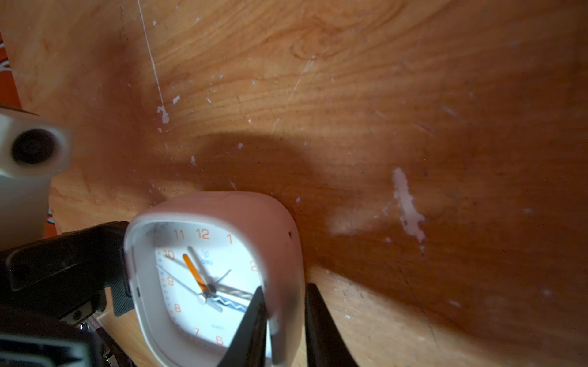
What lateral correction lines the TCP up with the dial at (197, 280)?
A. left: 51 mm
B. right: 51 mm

A.

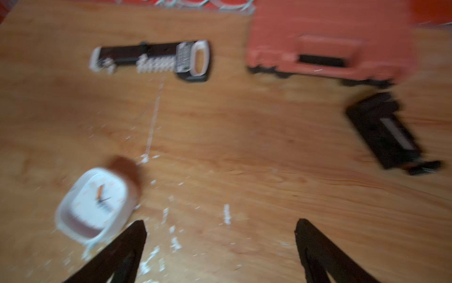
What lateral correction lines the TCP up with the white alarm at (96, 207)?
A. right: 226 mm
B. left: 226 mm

B.

